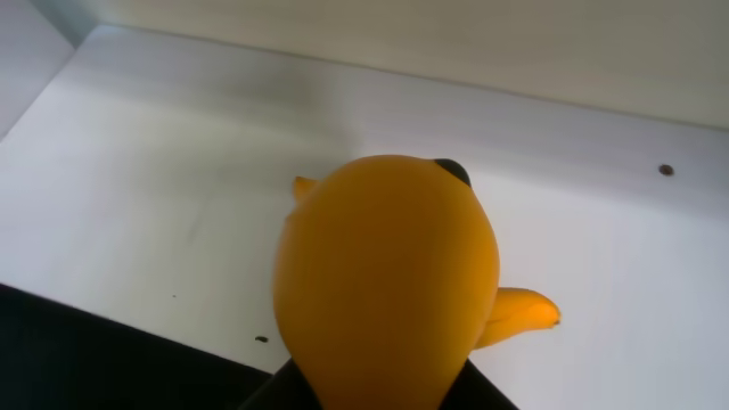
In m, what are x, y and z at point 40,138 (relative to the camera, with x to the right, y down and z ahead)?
(-0.212, -0.045, 0.245)

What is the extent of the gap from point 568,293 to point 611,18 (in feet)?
0.433

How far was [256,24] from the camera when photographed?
24.4 cm

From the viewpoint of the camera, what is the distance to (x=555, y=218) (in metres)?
0.195

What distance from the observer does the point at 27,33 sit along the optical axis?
24.9 cm

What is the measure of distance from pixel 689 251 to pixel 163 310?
267mm

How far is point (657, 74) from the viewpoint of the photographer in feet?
0.624

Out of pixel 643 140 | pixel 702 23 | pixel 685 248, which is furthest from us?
pixel 643 140

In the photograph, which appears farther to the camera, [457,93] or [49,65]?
[49,65]

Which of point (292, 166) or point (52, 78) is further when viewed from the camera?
point (52, 78)

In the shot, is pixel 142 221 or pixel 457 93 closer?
pixel 142 221

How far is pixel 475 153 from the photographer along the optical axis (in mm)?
215

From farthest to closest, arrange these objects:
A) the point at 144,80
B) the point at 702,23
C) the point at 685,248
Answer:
the point at 144,80, the point at 685,248, the point at 702,23

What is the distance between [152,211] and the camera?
0.214 meters

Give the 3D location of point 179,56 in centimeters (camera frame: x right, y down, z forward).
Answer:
(-12.9, -10.9, 26.8)

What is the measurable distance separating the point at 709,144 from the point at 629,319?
119 millimetres

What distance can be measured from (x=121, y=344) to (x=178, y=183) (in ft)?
0.301

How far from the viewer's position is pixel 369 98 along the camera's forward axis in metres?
0.238

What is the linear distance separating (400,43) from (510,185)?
107 mm

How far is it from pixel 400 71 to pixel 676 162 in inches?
6.58

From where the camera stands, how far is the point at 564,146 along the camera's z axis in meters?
0.213

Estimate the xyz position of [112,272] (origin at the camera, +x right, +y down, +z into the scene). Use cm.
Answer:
(-13.3, 3.6, 19.9)

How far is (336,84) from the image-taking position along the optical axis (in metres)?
0.245
